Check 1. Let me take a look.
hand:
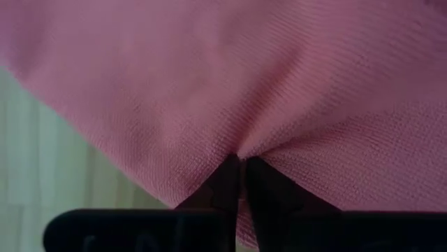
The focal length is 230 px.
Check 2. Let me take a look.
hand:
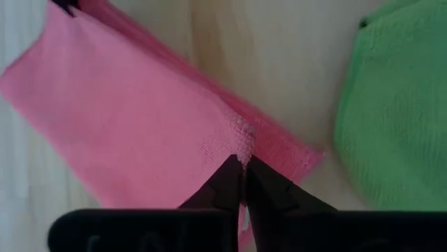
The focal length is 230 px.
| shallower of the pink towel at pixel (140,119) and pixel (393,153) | Pixel (393,153). |
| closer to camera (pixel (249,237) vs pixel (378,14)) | Pixel (378,14). |
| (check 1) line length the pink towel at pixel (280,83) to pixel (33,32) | 121 mm. |
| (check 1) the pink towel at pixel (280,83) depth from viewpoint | 95 mm. |
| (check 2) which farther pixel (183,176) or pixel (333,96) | Pixel (183,176). |
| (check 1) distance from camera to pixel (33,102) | 109 mm. |
